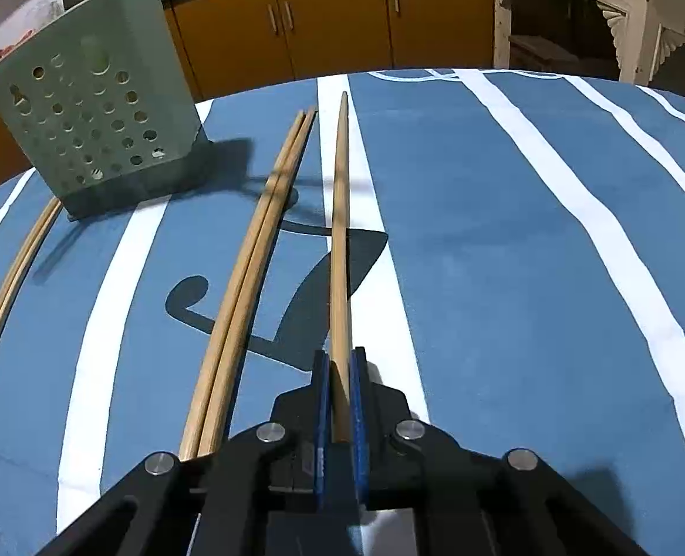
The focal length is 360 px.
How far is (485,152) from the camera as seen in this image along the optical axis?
20.7 cm

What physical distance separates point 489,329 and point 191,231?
0.161 meters

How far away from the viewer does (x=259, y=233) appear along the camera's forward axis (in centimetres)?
17.5

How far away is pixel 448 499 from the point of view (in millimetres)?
58

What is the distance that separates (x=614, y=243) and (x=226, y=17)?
1.342 metres

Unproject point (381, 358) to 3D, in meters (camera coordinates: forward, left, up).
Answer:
(0.132, -0.014, -0.030)

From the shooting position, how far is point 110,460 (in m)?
0.112

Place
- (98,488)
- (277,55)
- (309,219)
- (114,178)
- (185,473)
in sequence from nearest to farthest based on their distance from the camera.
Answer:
1. (185,473)
2. (98,488)
3. (309,219)
4. (114,178)
5. (277,55)

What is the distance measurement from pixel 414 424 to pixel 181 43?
144.0 centimetres

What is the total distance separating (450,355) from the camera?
12.8 cm

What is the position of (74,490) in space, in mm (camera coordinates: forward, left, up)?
(102, 114, -92)

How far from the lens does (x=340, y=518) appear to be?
0.097 metres

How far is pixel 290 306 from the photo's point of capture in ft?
0.496

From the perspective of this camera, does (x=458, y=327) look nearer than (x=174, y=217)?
Yes

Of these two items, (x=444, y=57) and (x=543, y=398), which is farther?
(x=444, y=57)

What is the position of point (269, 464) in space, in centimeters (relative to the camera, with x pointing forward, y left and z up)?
(7.2, 1.6, -4.2)

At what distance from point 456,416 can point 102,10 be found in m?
0.243

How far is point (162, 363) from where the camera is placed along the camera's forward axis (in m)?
0.140

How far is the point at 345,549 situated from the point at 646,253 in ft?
0.638

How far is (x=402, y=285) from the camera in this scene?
0.494ft

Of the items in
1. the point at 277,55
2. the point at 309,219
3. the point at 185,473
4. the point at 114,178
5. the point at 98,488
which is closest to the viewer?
the point at 185,473

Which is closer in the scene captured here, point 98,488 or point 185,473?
point 185,473

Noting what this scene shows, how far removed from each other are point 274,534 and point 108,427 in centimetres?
8.4
